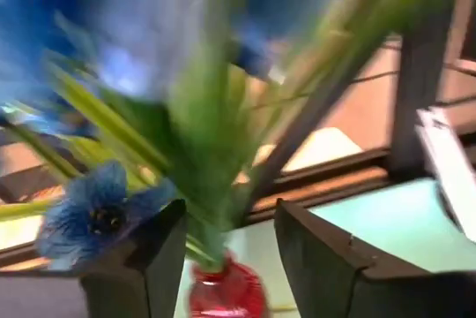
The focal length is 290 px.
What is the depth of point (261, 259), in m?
0.31
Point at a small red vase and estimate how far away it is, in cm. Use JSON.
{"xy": [224, 291], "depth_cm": 17.9}
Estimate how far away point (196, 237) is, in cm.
14.6
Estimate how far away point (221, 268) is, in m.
0.17
